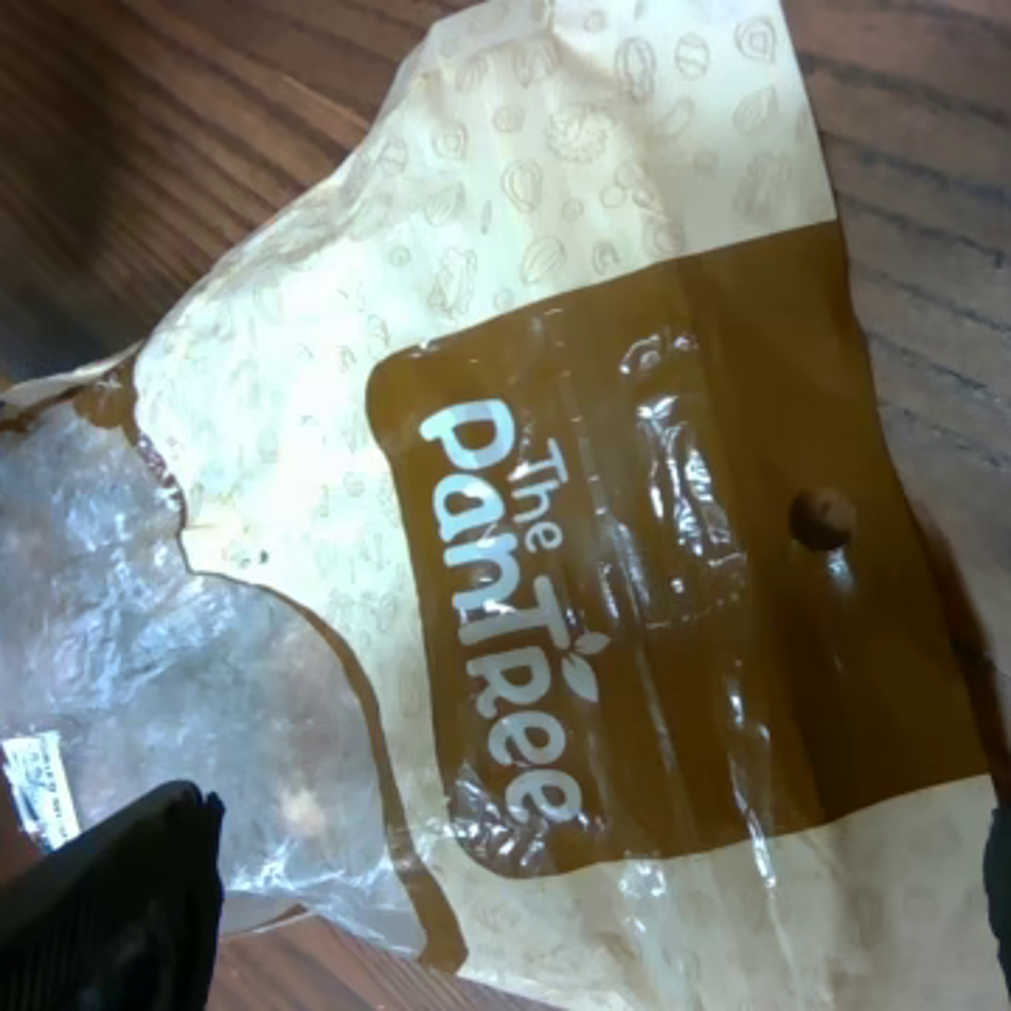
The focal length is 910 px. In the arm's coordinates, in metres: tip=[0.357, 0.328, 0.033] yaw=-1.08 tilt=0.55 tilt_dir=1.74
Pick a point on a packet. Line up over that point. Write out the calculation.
Packet: at (439, 563)
Going straight down, the gripper lands at: (707, 751)
Gap right in the picture ≈ -0.039 m
Gap up in the picture ≈ 0.019 m
Picture right, in the arm's axes = (cos(yaw), sin(yaw)) = (cos(-1.08), sin(-1.08)) = (0.471, -0.882)
Picture up, in the arm's axes = (-sin(yaw), cos(yaw)) = (0.882, 0.471)
Move = gap right × picture right + gap up × picture up = -0.039 × (0.471, -0.882) + 0.019 × (0.882, 0.471) = (-0.002, 0.043) m
Goal = tip + move = (0.357, 0.328) + (-0.002, 0.043) = (0.355, 0.371) m
Length of the move = √((-0.002)² + 0.043²) = 0.043 m
Already lined up (within 0.02 m)? 0.043 ≥ 0.02, so no
